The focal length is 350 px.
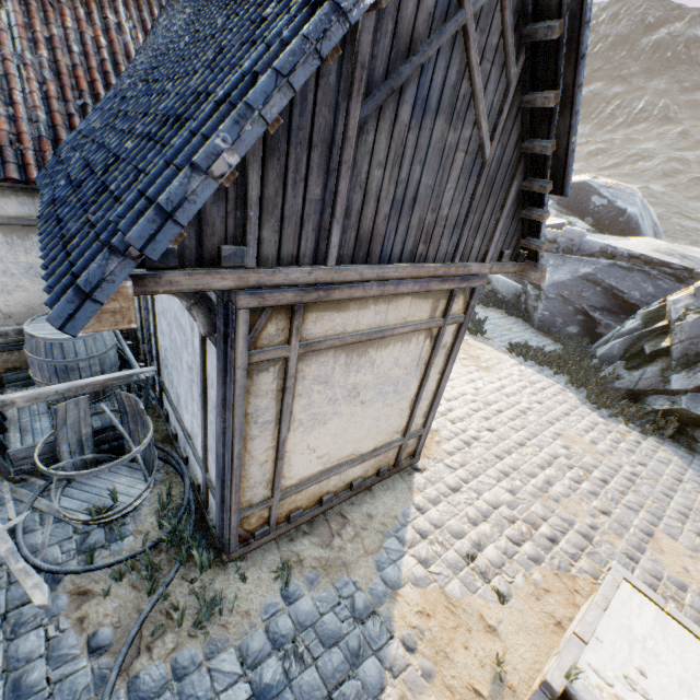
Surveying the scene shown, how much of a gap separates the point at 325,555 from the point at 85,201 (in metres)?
3.93

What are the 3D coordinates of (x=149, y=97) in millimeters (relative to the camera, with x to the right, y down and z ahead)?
(-1705, -2141, 2973)

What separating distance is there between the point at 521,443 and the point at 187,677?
571 centimetres

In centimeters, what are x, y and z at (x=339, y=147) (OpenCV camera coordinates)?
(-7, -134, 230)

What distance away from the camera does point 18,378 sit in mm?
5062

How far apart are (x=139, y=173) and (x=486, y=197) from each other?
301 cm

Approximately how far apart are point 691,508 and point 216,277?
25.7 feet

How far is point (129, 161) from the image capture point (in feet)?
7.26

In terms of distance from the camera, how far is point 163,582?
3.37 meters

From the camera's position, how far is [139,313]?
541 centimetres

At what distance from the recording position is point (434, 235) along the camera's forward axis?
10.8ft

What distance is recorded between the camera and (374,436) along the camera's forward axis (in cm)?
436

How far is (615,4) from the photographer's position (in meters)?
71.9

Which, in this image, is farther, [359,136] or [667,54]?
[667,54]

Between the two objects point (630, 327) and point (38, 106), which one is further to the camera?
point (630, 327)

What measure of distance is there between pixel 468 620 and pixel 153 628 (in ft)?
9.85

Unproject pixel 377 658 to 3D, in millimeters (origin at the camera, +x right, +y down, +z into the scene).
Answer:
(253, 2798, 3170)

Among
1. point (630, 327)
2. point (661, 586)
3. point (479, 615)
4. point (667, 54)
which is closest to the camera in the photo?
point (479, 615)

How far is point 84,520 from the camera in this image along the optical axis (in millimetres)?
3662

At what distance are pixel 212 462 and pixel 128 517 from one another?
1.35 meters

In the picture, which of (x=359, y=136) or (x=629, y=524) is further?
(x=629, y=524)

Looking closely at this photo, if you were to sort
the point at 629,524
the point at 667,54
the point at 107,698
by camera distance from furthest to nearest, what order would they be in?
the point at 667,54
the point at 629,524
the point at 107,698

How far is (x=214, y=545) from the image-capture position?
3.79 meters
